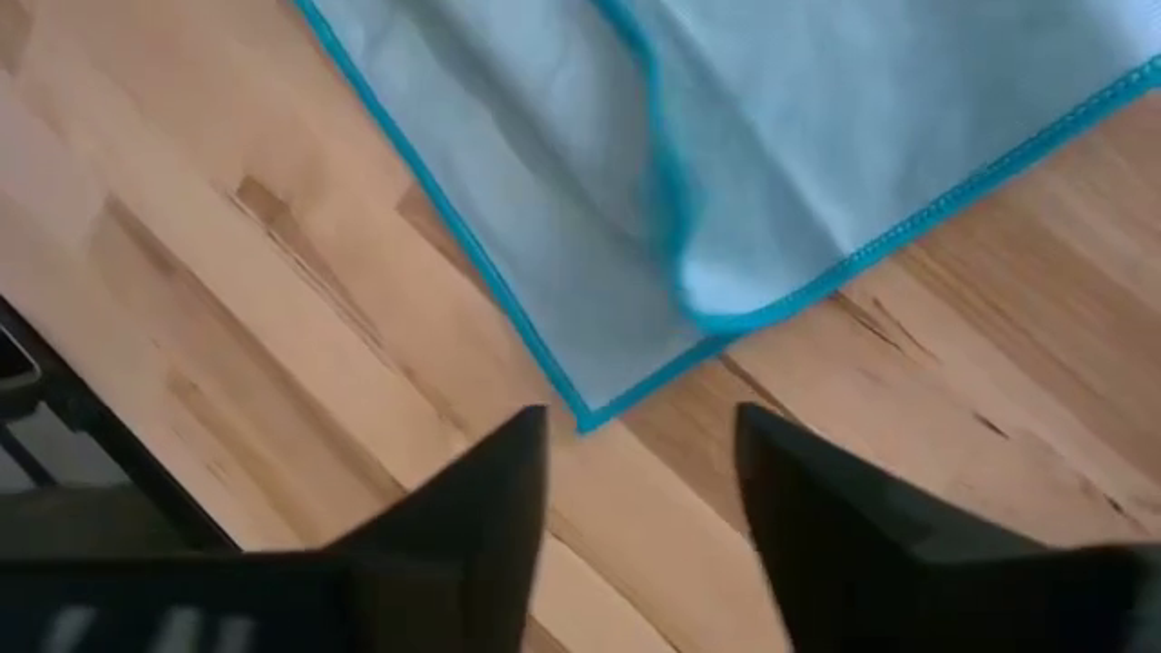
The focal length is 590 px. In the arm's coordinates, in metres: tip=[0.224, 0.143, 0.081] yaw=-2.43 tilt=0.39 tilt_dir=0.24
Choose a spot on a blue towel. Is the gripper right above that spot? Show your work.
Blue towel: at (679, 155)
Going straight down, the gripper lands at: (718, 337)
Gap right in the picture ~ -0.015 m
Gap up in the picture ~ 0.059 m
Picture right, in the arm's axes = (cos(yaw), sin(yaw)) = (cos(-2.43), sin(-2.43)) = (-0.757, -0.653)
Picture up, in the arm's axes = (-sin(yaw), cos(yaw)) = (0.653, -0.757)
Move = gap right * picture right + gap up * picture up = -0.015 * (-0.757, -0.653) + 0.059 * (0.653, -0.757) = (0.050, -0.035) m
Target = tip + move = (0.224, 0.143) + (0.050, -0.035) = (0.274, 0.108) m
Length of the move = sqrt(0.050**2 + (-0.035)**2) = 0.061 m
Lined up (within 0.02 m)? 0.061 >= 0.02, so no
